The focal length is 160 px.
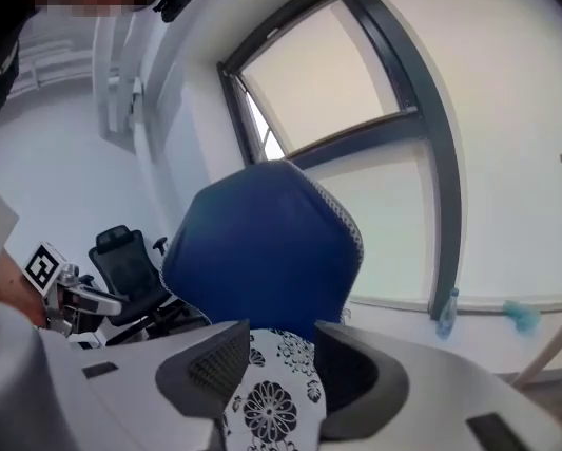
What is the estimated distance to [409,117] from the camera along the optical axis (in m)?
0.41

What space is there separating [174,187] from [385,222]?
1467mm

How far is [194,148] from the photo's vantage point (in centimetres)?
78.2

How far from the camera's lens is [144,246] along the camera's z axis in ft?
3.81

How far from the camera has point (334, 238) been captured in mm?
228

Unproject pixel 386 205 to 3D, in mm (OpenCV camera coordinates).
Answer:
(439, -91, 594)

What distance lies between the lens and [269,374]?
0.669 feet

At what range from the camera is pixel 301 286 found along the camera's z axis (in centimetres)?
26.6

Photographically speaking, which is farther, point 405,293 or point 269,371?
point 405,293

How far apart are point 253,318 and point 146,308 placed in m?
0.76

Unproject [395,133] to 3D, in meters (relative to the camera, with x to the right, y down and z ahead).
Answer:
(0.404, -0.337, 0.459)

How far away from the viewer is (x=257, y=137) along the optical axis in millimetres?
958

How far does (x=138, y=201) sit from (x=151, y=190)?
0.33 meters

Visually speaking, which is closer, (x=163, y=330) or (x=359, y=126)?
(x=359, y=126)

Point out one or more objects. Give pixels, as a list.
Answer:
- cushion [268,425]
- bottle [446,321]

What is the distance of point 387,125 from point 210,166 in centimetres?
80.1

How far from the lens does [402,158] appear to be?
50.0cm

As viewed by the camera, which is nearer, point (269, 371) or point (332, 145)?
point (269, 371)
